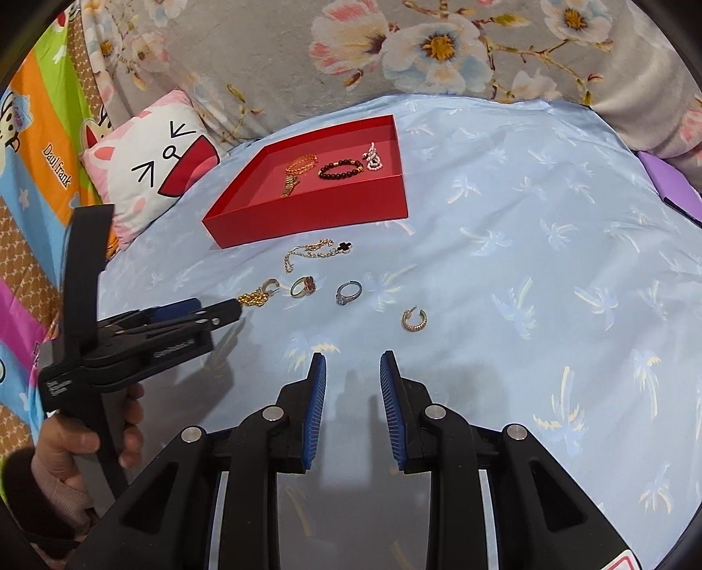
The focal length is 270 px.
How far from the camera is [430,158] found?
13.40 inches

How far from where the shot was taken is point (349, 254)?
25.4cm

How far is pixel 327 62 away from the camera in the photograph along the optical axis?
1.369 feet

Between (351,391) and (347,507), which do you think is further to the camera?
(351,391)

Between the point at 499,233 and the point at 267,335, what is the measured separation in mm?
226

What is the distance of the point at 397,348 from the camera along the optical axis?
0.18 metres

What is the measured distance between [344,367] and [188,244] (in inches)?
13.54

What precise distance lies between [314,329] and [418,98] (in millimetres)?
516

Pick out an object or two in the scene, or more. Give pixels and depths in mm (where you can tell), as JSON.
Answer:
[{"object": "small hoop earring", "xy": [414, 319]}, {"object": "red tray", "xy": [307, 215], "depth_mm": 276}]

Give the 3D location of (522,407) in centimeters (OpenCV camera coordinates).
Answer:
(10.2, 6.8, 13.1)

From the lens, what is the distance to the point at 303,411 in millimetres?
82

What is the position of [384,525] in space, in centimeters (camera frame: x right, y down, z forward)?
(1.8, 12.8, 11.0)

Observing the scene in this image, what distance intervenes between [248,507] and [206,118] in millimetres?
865

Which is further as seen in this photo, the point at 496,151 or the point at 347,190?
the point at 496,151

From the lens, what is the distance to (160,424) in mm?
180

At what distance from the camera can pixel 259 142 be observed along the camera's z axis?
535 mm

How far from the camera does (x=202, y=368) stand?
210mm

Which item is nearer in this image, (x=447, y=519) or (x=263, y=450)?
(x=447, y=519)
